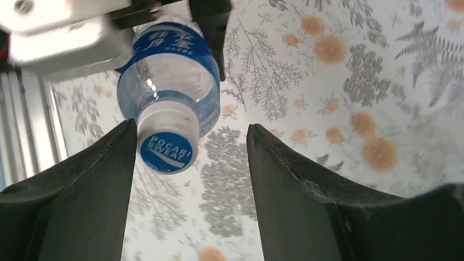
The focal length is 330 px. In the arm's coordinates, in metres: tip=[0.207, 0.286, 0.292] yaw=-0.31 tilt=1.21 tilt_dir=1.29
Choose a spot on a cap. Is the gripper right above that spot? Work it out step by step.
Cap: at (166, 148)
Where the gripper would land: (192, 131)
Offset right in the picture ≈ -0.011 m
Offset up in the picture ≈ -0.007 m
Picture right, in the arm's axes = (cos(yaw), sin(yaw)) = (cos(-0.31), sin(-0.31)) = (0.952, -0.305)
Picture up, in the arm's axes = (-sin(yaw), cos(yaw)) = (0.305, 0.952)
Move = offset right × picture right + offset up × picture up = -0.011 × (0.952, -0.305) + (-0.007) × (0.305, 0.952) = (-0.013, -0.003) m
Target = tip + move = (0.207, 0.286) + (-0.013, -0.003) = (0.194, 0.283) m
Length of the move = √((-0.013)² + (-0.003)²) = 0.013 m
Lined up (within 0.02 m)? 0.013 < 0.02, so yes
